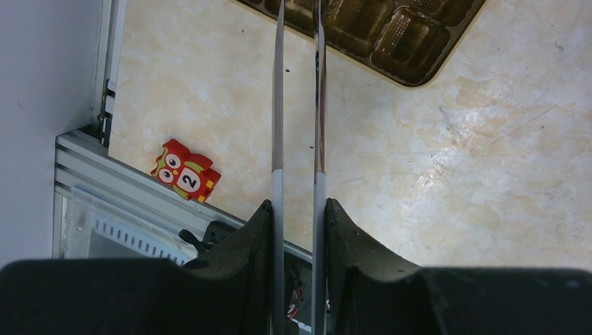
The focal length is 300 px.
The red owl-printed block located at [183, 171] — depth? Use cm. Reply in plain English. The red owl-printed block located at [183, 171] has a depth from the camera of 33.4 cm.
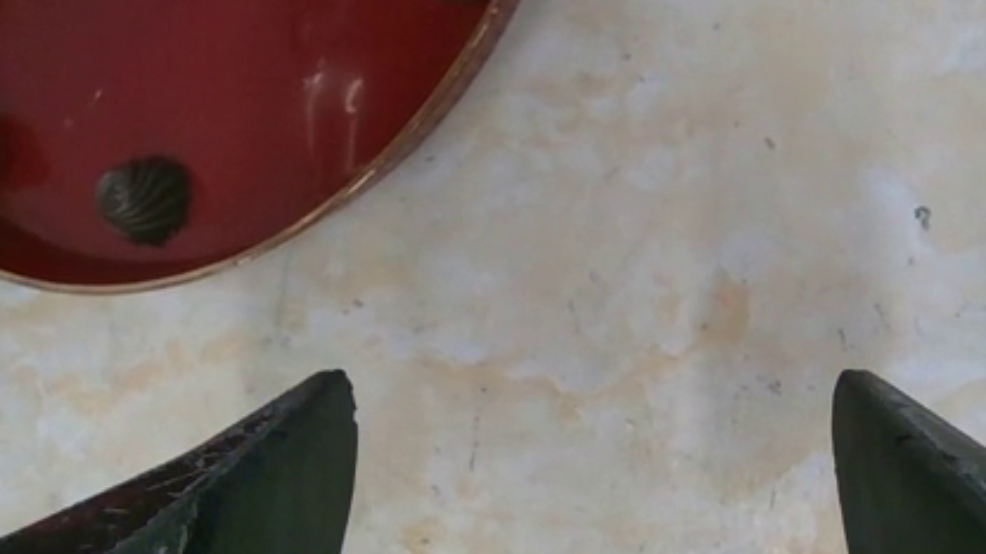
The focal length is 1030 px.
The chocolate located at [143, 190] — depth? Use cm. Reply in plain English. The chocolate located at [143, 190] has a depth from the camera of 31.7 cm.
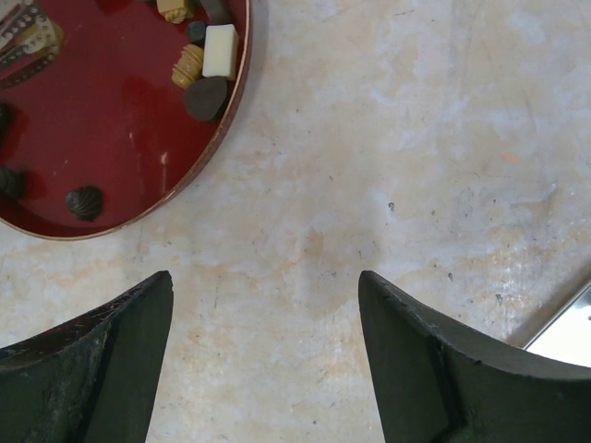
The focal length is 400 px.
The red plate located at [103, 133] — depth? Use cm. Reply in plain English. The red plate located at [103, 133] has a depth from the camera of 32.7 cm.
